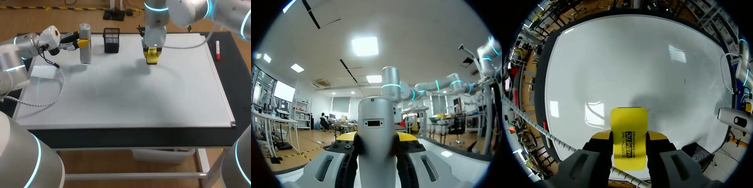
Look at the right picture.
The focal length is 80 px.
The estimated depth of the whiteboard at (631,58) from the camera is 17.9 cm.
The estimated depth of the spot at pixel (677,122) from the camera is 17.7 cm.
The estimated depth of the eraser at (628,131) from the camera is 9.5 cm.
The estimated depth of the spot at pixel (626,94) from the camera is 17.9 cm.
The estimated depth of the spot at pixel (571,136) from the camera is 18.0 cm.
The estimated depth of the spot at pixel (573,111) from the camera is 18.0 cm.
